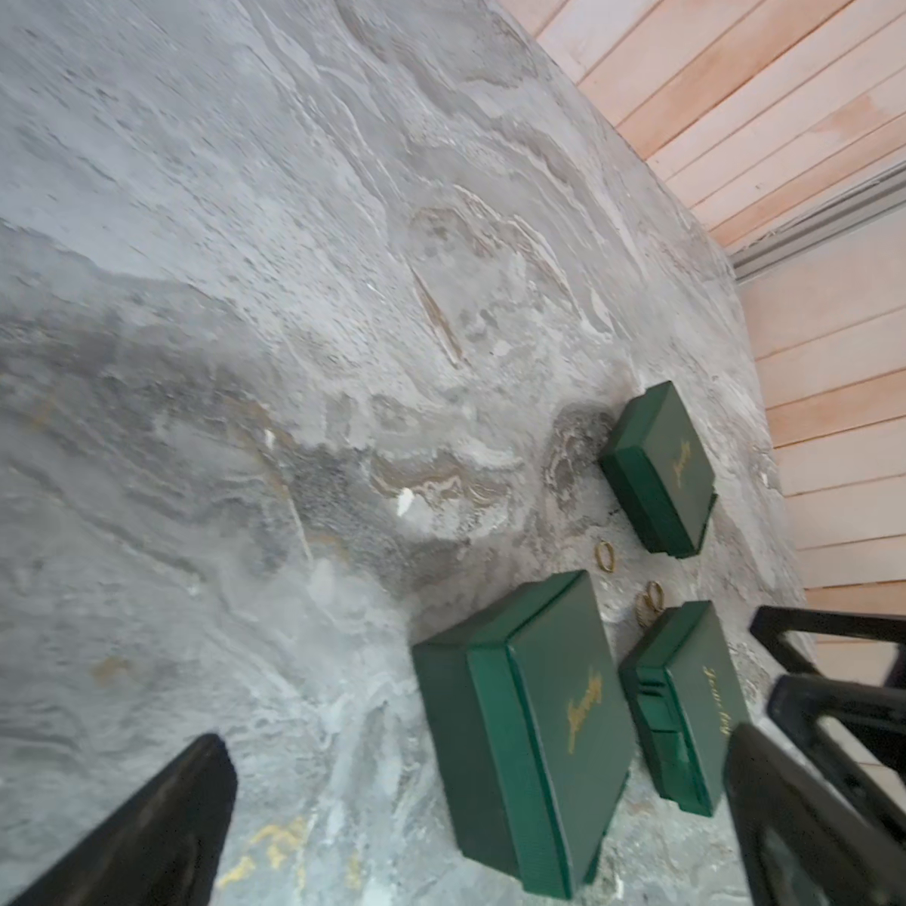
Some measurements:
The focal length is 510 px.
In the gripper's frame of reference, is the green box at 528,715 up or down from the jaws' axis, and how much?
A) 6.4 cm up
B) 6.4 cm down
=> B
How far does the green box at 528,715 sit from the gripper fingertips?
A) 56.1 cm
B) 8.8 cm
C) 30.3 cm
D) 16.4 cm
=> B
